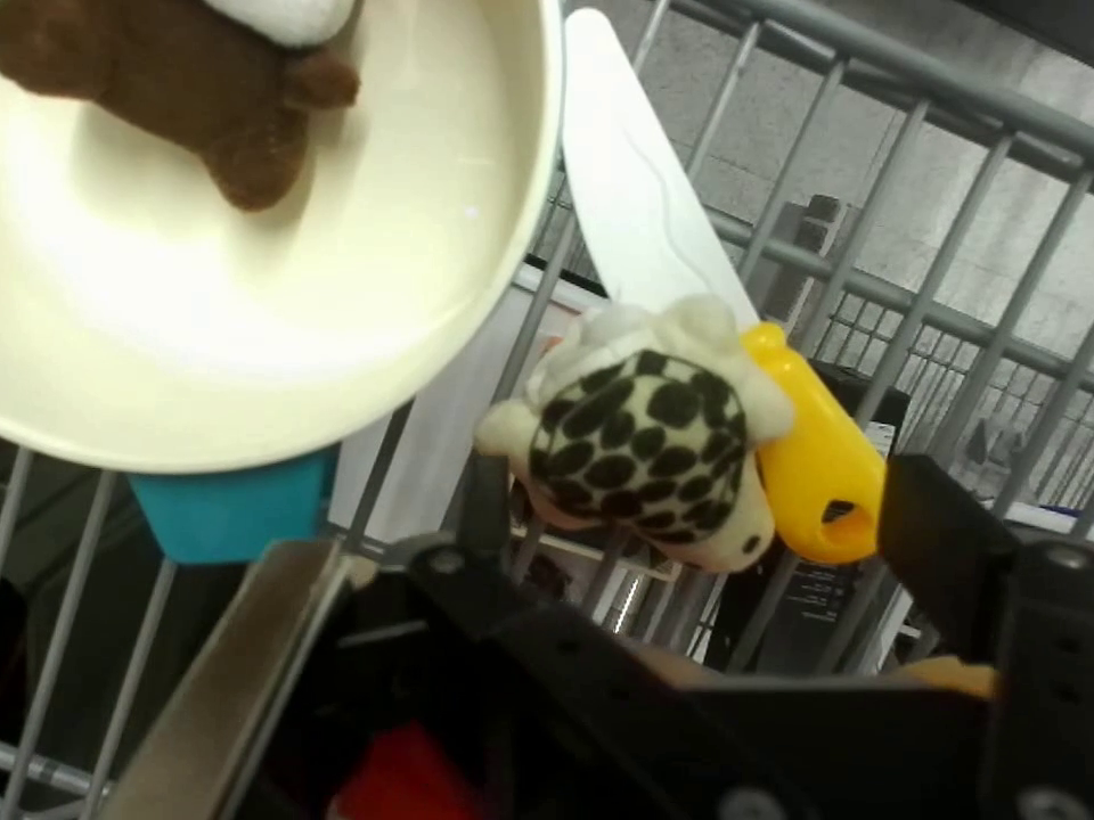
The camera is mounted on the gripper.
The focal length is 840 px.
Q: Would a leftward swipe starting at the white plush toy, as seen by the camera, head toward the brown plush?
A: yes
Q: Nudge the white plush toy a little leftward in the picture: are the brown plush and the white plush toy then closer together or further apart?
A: closer together
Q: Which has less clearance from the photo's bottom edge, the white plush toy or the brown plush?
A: the white plush toy
